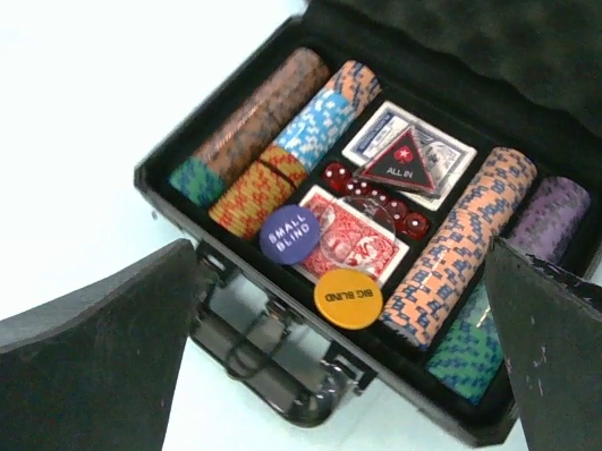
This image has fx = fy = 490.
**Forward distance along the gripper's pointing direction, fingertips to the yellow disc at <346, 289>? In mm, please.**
About 82 mm

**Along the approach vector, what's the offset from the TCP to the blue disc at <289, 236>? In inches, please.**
About 5 in

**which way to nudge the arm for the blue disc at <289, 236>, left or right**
Left

